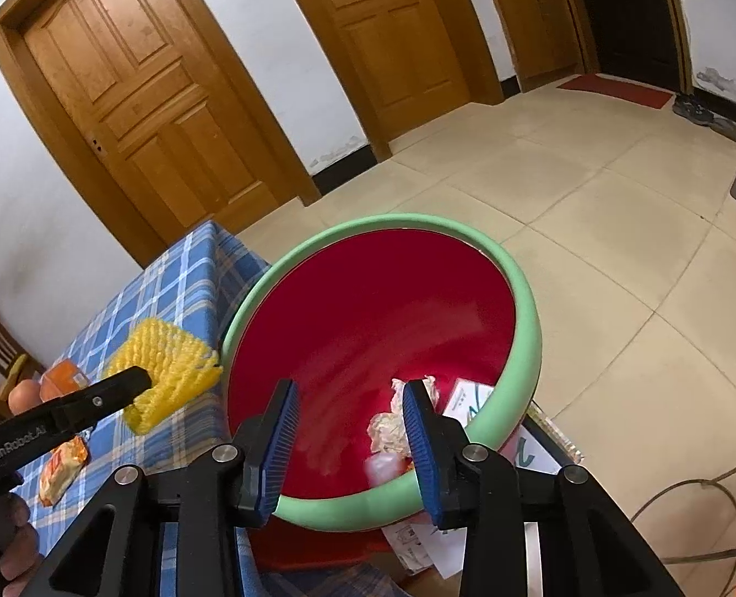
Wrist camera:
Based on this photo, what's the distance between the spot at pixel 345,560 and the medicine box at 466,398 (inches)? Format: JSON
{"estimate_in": 8.9}
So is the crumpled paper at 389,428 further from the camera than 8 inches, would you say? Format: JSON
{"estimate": true}
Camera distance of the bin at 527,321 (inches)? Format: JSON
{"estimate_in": 6.4}
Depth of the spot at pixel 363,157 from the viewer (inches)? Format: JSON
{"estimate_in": 65.6}
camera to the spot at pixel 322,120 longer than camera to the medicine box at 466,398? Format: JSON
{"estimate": true}
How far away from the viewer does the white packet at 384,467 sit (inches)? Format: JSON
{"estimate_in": 13.9}
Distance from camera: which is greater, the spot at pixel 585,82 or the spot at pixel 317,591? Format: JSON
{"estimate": "spot at pixel 585,82"}
